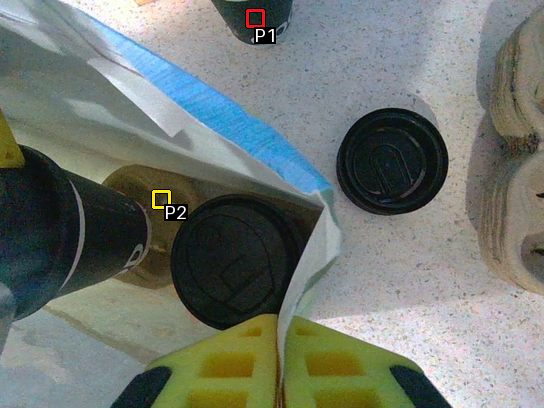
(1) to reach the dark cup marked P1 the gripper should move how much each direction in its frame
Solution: Left: 0.018m, up: 0.092m, forward: 0.251m
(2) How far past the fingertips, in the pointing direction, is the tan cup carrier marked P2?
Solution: 0.199m
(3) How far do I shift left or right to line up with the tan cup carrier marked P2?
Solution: Left: 0.102m
